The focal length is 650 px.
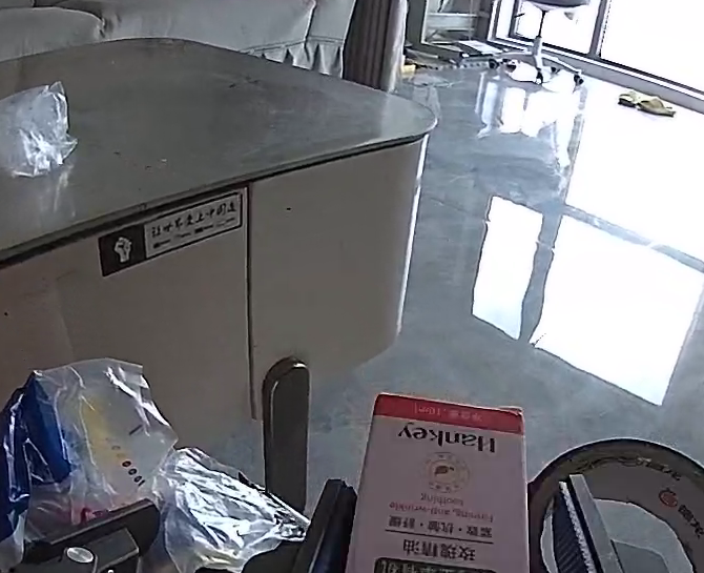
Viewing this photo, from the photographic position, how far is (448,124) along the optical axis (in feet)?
7.35

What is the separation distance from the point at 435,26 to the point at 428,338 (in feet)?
10.11

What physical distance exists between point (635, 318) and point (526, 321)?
0.23 m

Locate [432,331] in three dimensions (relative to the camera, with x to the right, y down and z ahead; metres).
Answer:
(0.130, 0.073, 1.047)

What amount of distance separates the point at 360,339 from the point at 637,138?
7.230 feet

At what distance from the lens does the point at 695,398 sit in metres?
0.92

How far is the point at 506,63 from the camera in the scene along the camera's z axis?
342.9 centimetres

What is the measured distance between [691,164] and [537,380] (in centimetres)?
171.2

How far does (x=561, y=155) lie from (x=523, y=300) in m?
1.06

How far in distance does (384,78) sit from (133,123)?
6.439ft

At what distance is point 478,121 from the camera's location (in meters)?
2.31

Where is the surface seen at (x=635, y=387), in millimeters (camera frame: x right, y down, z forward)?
(445, 156, 946)

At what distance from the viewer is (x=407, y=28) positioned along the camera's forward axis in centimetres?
327.1

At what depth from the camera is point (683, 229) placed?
1.59 metres

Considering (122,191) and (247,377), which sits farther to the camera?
(247,377)

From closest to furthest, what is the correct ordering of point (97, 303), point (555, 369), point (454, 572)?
point (454, 572) → point (97, 303) → point (555, 369)

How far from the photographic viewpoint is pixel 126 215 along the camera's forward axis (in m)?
0.39

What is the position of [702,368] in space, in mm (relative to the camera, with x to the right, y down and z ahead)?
(607, 136, 1006)

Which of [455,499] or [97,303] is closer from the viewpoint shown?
[455,499]

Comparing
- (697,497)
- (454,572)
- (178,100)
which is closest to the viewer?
(454,572)

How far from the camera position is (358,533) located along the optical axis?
9.7 cm

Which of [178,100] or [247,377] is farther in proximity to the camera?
[178,100]

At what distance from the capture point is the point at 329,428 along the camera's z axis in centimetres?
82.5
